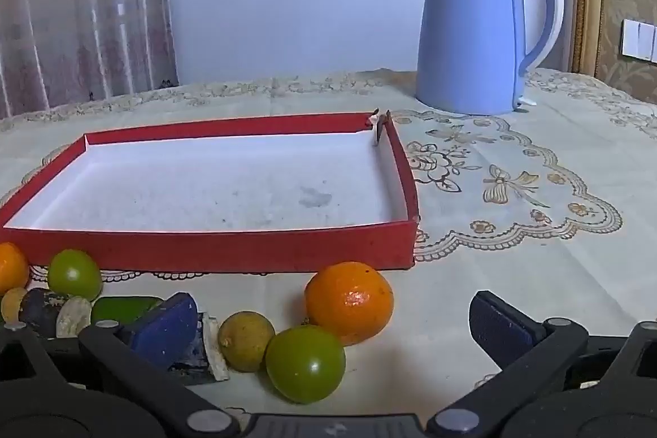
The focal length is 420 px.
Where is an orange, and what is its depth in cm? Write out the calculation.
Location: (348, 299)
Endpoints: (315, 275), (385, 325)
Apparent size = sqrt((385 - 315)^2 + (325 - 275)^2) = 86 px
True size ≈ 4.0 cm
Distance = focal length * true size / apparent size = 420 * 4.0 / 86 = 19.5 cm
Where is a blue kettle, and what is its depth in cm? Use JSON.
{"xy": [474, 65], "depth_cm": 49.9}
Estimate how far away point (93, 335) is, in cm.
7.9
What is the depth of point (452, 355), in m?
0.193
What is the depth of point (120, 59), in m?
1.155
